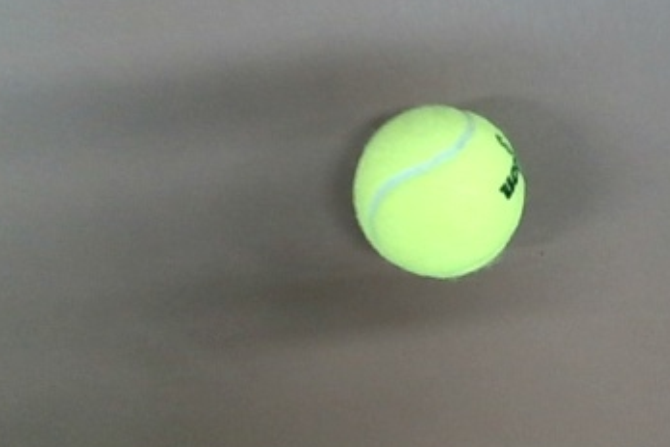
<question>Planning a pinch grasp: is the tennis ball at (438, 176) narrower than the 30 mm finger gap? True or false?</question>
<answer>false</answer>
